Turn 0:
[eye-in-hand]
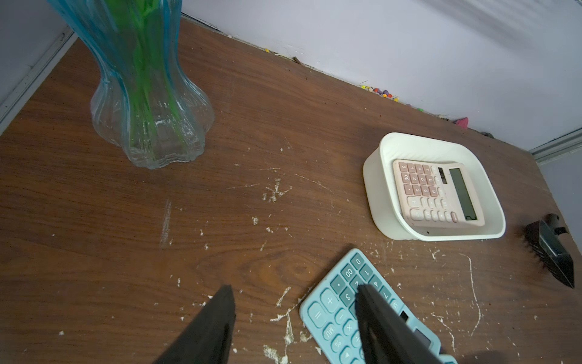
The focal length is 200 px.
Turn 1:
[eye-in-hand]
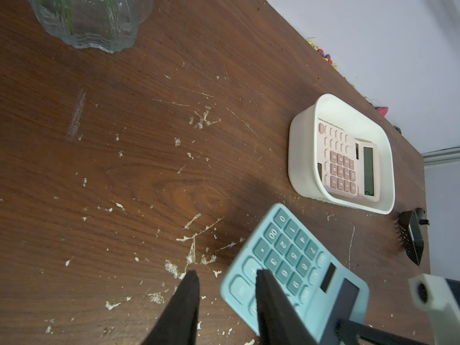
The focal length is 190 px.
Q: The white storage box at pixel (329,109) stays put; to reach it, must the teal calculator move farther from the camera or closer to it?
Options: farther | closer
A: farther
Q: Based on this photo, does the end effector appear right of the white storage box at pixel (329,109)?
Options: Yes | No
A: No
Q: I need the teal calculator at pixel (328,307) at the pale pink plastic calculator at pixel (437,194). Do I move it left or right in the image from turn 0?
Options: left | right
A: right
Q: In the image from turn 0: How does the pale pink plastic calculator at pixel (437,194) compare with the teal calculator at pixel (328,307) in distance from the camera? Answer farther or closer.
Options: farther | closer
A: farther
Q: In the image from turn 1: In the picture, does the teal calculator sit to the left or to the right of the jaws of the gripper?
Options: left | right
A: right
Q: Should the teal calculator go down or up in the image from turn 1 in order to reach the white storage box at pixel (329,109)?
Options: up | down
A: up
